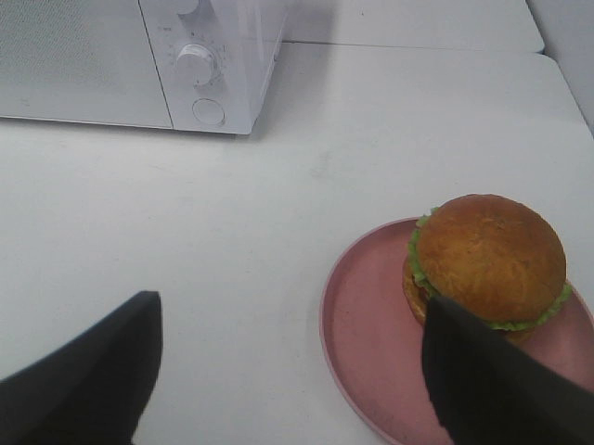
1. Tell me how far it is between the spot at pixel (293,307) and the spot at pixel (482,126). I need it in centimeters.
32.7 cm
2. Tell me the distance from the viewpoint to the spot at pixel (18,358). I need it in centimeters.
37.5 cm
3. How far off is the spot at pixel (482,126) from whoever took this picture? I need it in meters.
0.554 m
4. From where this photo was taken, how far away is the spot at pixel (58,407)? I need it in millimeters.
67 mm
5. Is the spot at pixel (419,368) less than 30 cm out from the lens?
no
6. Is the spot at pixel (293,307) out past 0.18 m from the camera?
yes
